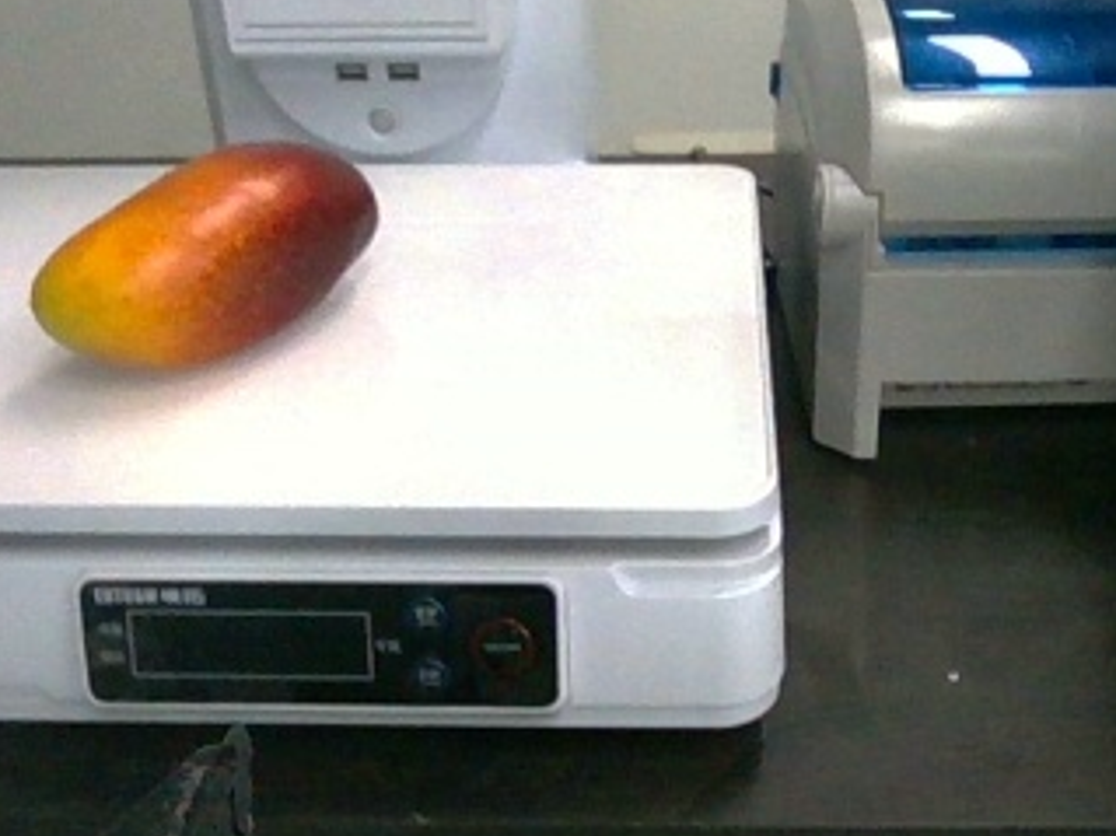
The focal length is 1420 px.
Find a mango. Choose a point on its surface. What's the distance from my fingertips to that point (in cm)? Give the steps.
Where the fingertips would meet: at (803, 786), depth ≈ 10.1 cm
Mango: at (204, 250), depth ≈ 42.2 cm
Forward = object depth - fingertip depth = 42.2 - 10.1 = 32.1 cm
Right of the fingertips ≈ -15.0 cm
Down from the fingertips ≈ -8.8 cm
Straight-line distance = √(forward² + right² + down²) = √(32.1² + (-15.0)² + (-8.8)²) = 36.5 cm
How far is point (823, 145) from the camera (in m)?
0.534
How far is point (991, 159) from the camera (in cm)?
50.7
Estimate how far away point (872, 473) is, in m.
0.563
